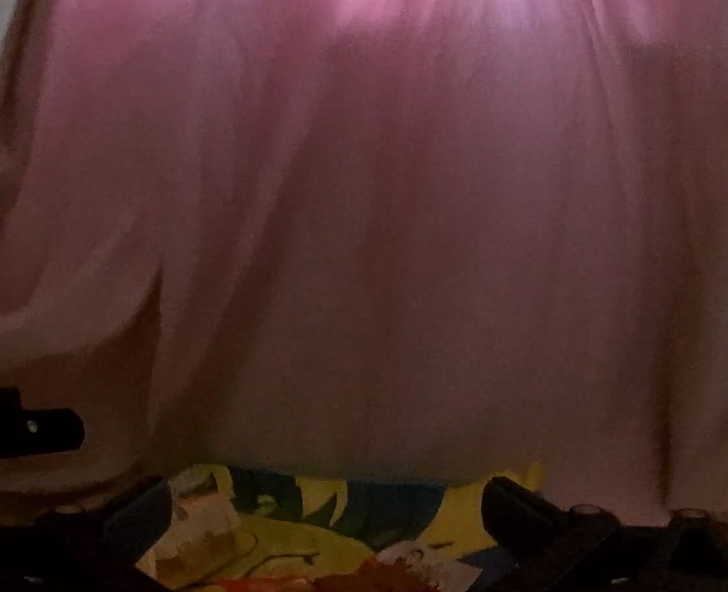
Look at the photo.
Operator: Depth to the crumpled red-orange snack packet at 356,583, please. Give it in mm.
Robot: 278 mm.
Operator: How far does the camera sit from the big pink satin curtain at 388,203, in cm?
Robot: 48.1 cm.
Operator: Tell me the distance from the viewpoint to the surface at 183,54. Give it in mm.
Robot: 473 mm.
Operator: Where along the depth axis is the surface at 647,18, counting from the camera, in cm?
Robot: 48.6 cm.
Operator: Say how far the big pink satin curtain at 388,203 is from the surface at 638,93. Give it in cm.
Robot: 33.4 cm.
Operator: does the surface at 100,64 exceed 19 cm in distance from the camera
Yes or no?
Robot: Yes.
